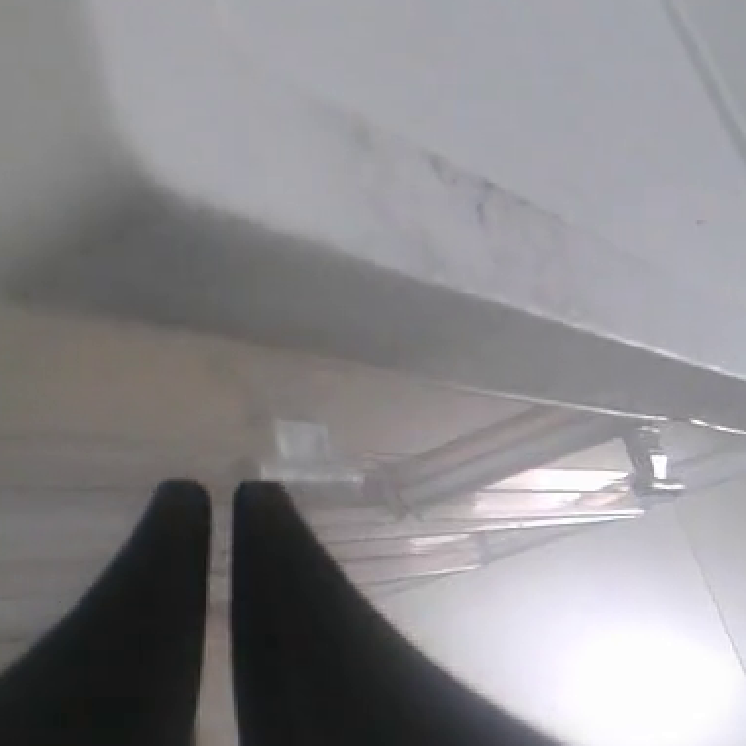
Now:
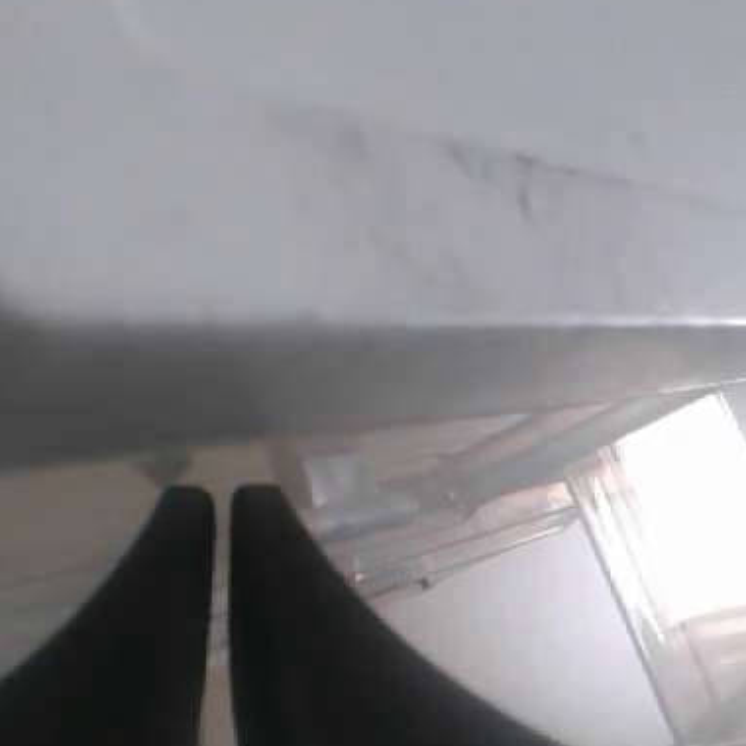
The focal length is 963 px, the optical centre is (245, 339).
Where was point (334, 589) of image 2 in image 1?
on the gripper
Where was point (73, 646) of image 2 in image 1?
on the gripper
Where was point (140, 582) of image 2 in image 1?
on the gripper
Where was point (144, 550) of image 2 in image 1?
on the gripper
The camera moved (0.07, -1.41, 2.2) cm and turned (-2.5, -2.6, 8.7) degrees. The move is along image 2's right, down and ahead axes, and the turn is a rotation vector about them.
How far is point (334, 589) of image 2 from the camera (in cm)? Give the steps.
Match in image 1: it moves with the camera, so can't triangulate
Depth by eye ~ 9.0 cm
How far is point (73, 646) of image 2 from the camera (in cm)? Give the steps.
Match in image 1: it moves with the camera, so can't triangulate
Depth by eye ~ 7.7 cm
